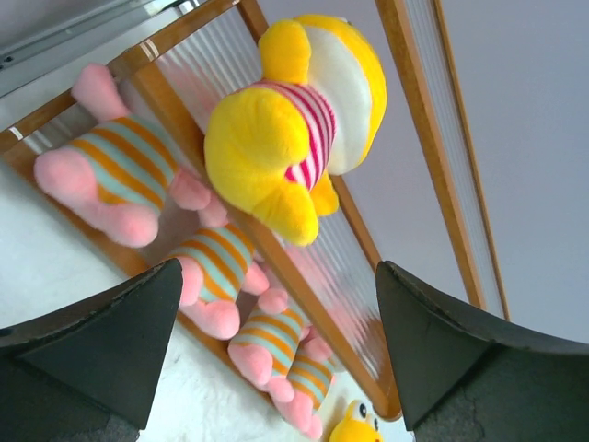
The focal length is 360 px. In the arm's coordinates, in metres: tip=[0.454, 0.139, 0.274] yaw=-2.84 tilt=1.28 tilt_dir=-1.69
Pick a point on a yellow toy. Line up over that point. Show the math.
Yellow toy: pixel (301, 126)
Where the gripper would land: (40, 274)
Offset right in the image ≈ 0.026 m
Offset up in the image ≈ 0.074 m
Image right, in the arm's axes = (cos(yaw), sin(yaw)) = (cos(-2.84), sin(-2.84)) = (-0.955, -0.297)
Image up, in the arm's axes = (-sin(yaw), cos(yaw)) = (0.297, -0.955)
Move = offset right × image right + offset up × image up = 0.026 × (-0.955, -0.297) + 0.074 × (0.297, -0.955) = (-0.003, -0.078) m
Goal = tip + move = (0.454, 0.139) + (-0.003, -0.078) = (0.451, 0.061) m
Distance to move = √((-0.003)² + (-0.078)²) = 0.078 m
Lined up before the move (within 0.02 m)? 0.078 ≥ 0.02, so no
